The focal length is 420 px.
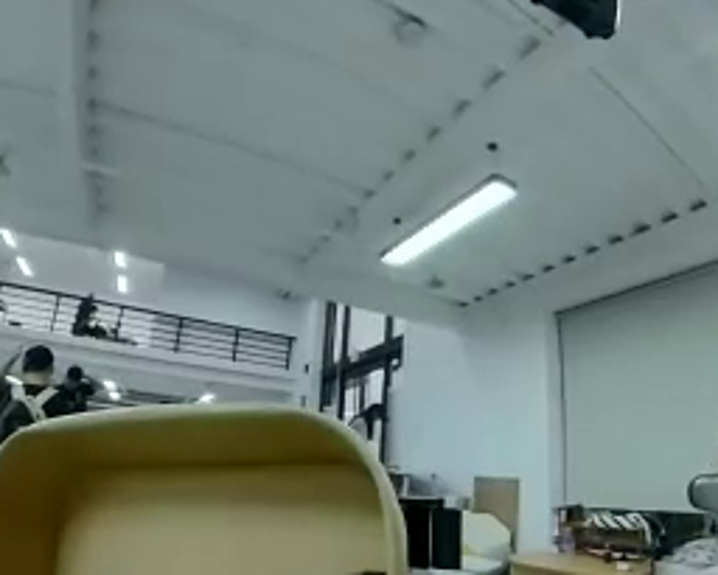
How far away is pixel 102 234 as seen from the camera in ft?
12.901

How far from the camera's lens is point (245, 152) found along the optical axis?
3198mm

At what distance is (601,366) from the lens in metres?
3.890

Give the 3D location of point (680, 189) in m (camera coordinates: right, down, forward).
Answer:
(2.549, -0.889, 2.896)

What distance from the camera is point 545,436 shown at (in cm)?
407.5

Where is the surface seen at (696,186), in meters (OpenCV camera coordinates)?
(2.655, -0.913, 2.810)

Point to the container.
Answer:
[169,525]

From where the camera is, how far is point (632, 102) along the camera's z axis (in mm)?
2279

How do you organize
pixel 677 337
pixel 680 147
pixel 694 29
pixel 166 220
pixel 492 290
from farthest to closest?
1. pixel 492 290
2. pixel 166 220
3. pixel 677 337
4. pixel 680 147
5. pixel 694 29

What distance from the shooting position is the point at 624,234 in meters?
3.627

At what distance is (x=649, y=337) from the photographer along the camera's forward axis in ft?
11.577

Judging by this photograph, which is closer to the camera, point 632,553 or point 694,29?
point 694,29

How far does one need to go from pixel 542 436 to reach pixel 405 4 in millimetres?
4088

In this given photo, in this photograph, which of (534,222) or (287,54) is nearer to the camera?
(287,54)

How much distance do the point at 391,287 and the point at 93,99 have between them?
3.656 m

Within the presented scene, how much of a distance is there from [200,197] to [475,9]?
107.60 inches

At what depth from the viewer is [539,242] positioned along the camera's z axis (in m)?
3.994

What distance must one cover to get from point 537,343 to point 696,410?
1.854 metres
